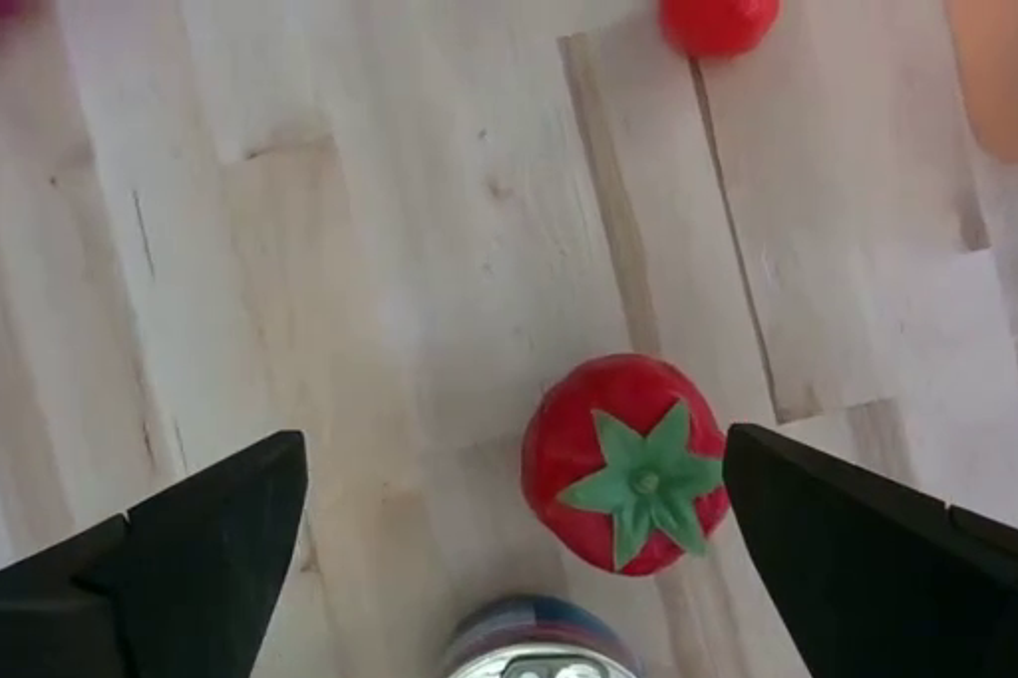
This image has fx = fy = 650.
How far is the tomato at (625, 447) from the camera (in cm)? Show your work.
Real size ~ 6.3 cm
Edges: (625, 354), (625, 575)
Size in the image = 575 - 354 = 221 px
Distance = focal length * real size / size in the image = 650 * 6.3 / 221 = 18.5 cm
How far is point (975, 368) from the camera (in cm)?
22.9
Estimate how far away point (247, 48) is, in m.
0.24
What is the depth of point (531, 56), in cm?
23.3
